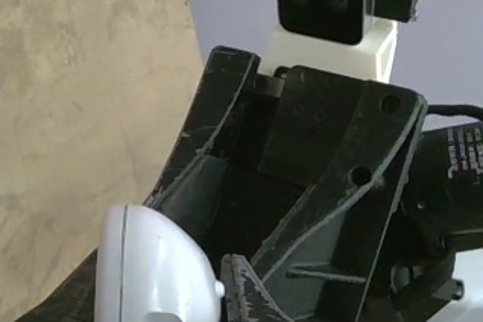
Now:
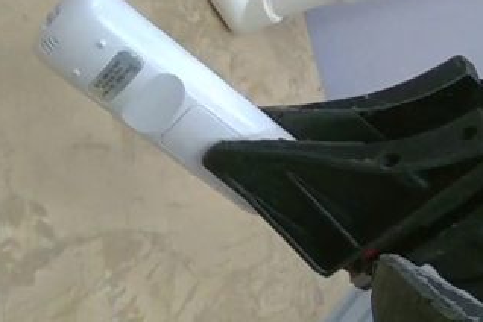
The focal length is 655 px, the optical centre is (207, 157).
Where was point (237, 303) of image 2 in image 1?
hidden
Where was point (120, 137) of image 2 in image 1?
out of view
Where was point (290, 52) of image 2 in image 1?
out of view
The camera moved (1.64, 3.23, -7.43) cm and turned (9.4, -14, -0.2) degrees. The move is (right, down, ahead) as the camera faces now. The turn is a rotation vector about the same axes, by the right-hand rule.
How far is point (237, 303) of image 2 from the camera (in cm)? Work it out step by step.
In image 1: hidden, so can't triangulate
Depth by eye: about 53.6 cm
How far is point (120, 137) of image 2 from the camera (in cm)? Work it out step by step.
In image 1: out of view, so can't triangulate
Depth by eye: about 45.1 cm
